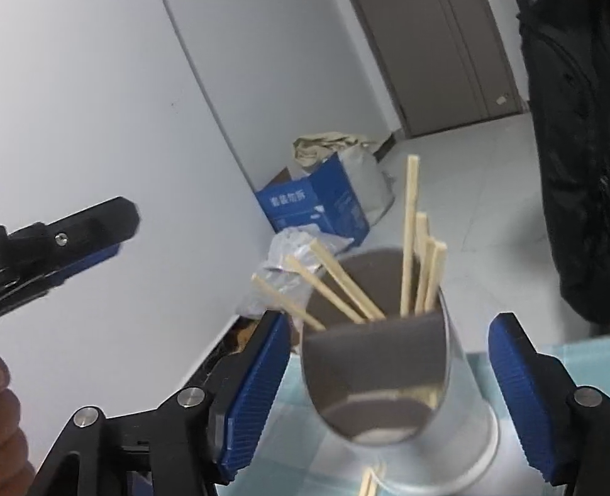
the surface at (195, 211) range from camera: 1.31 m
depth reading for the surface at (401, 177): 2.00 m
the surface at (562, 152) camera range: 0.32 m
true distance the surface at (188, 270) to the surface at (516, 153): 1.53 m
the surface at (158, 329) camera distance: 1.16 m
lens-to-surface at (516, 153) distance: 1.60 m
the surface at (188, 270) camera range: 1.27 m
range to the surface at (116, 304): 1.06 m
